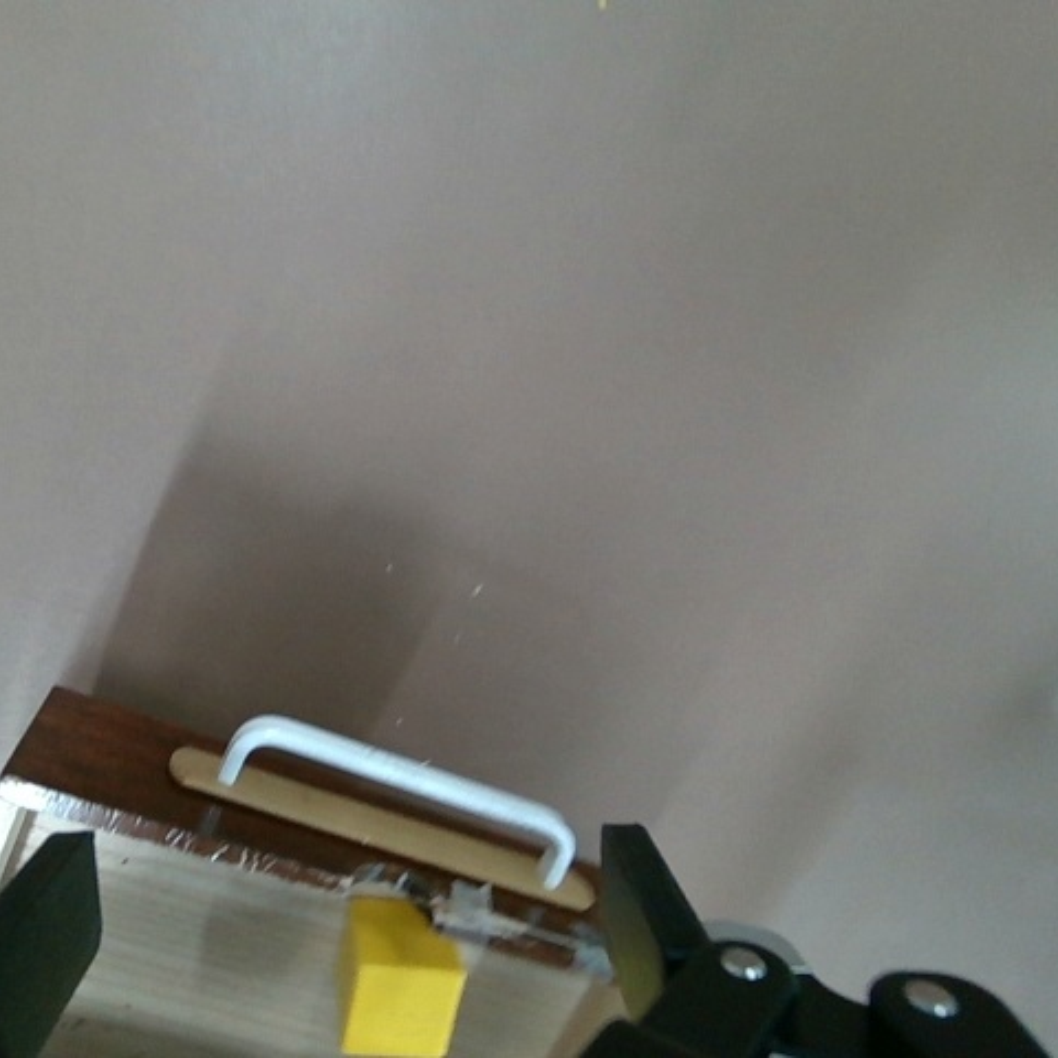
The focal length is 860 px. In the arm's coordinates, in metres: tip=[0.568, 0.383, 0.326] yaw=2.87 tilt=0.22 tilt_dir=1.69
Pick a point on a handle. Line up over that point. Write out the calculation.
Handle: pixel (404, 783)
Going straight down, the gripper lands at: (333, 457)
Offset right in the image ≈ 0.025 m
Offset up in the image ≈ -0.109 m
Image right, in the arm's axes = (cos(yaw), sin(yaw)) = (cos(2.87), sin(2.87)) = (-0.963, 0.268)
Image up, in the arm's axes = (-sin(yaw), cos(yaw)) = (-0.268, -0.963)
Move = offset right * image right + offset up * image up = 0.025 * (-0.963, 0.268) + (-0.109) * (-0.268, -0.963) = (0.005, 0.112) m
Goal = tip + move = (0.568, 0.383) + (0.005, 0.112) = (0.573, 0.495) m
Distance to move = sqrt(0.005^2 + 0.112^2) = 0.112 m
Lined up before the move (within 0.02 m)? 0.112 >= 0.02, so no
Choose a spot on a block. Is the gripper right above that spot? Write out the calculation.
Block: pixel (404, 1003)
Going straight down, the gripper lands at: (333, 457)
Offset right in the image ≈ 0.023 m
Offset up in the image ≈ -0.209 m
Image right, in the arm's axes = (cos(yaw), sin(yaw)) = (cos(2.87), sin(2.87)) = (-0.963, 0.268)
Image up, in the arm's axes = (-sin(yaw), cos(yaw)) = (-0.268, -0.963)
Move = offset right * image right + offset up * image up = 0.023 * (-0.963, 0.268) + (-0.209) * (-0.268, -0.963) = (0.034, 0.207) m
Goal = tip + move = (0.568, 0.383) + (0.034, 0.207) = (0.602, 0.590) m
Distance to move = sqrt(0.034^2 + 0.207^2) = 0.210 m
Lined up (within 0.02 m)? 0.210 >= 0.02, so no
